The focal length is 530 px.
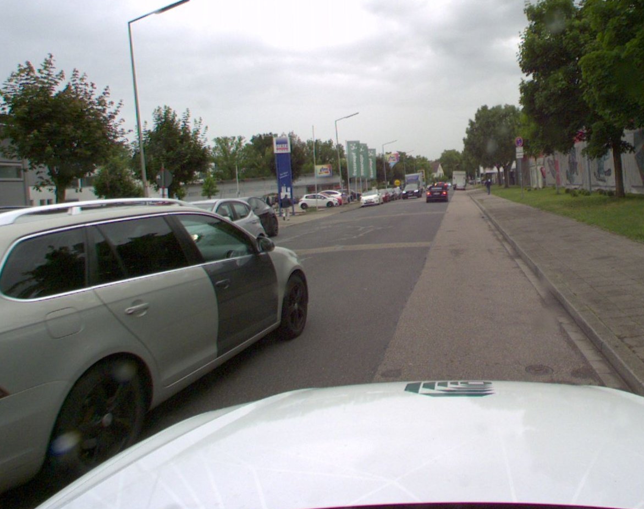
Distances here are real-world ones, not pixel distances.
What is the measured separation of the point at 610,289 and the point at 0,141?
75.1 feet

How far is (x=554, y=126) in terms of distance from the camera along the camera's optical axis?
64.6 feet

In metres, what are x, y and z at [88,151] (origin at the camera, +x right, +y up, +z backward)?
(-7.53, 3.55, -19.87)

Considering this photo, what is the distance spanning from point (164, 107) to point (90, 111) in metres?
8.35

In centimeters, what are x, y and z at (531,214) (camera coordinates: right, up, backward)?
(771, 136, -1841)

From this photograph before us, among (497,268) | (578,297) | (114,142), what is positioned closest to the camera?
(578,297)

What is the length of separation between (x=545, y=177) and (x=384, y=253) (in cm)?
4665

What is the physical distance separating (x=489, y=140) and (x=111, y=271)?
199 ft

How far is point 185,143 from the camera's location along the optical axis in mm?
29785

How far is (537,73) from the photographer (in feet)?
62.4

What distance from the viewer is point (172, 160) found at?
2919cm

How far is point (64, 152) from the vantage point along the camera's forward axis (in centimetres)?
1960

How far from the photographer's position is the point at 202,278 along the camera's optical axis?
164 inches

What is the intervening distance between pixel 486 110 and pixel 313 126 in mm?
27873

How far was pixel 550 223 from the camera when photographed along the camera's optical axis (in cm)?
1413

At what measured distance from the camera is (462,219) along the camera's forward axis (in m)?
20.6

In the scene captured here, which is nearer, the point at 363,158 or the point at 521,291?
the point at 521,291

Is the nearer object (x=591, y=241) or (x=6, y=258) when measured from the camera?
(x=6, y=258)

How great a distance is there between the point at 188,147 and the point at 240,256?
85.1 feet

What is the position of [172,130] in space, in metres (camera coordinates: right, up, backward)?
(-7.30, 6.43, -29.34)

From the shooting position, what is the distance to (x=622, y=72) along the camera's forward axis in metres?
11.2

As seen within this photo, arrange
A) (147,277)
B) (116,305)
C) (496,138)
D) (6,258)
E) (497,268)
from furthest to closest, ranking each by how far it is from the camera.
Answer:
(496,138) → (497,268) → (147,277) → (116,305) → (6,258)

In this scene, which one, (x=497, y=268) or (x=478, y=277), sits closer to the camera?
(x=478, y=277)
